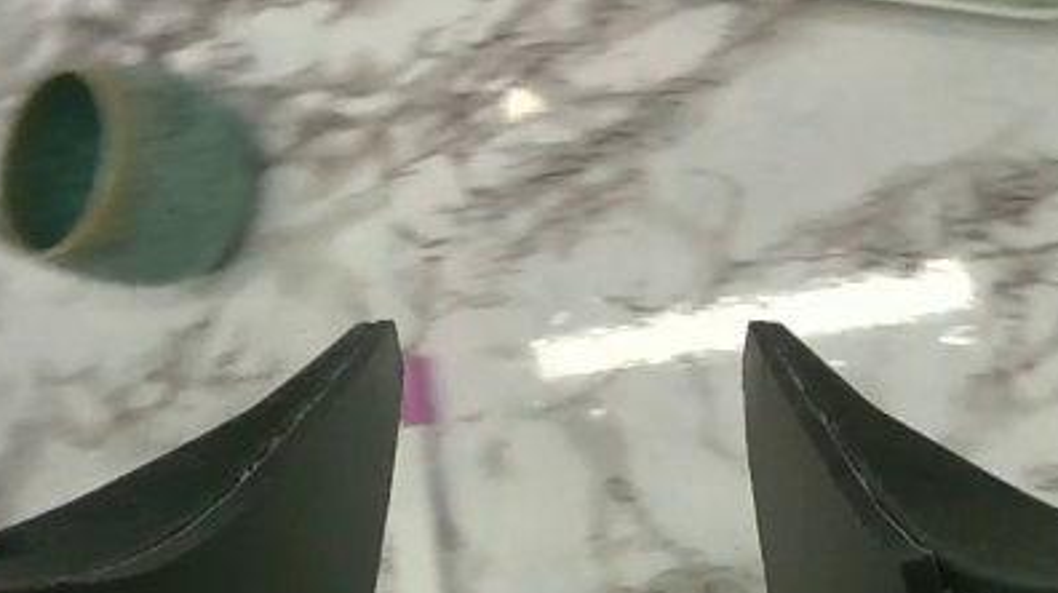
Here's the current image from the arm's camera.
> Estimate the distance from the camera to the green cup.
Approximately 45.1 centimeters
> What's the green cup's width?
Approximately 12.1 centimeters
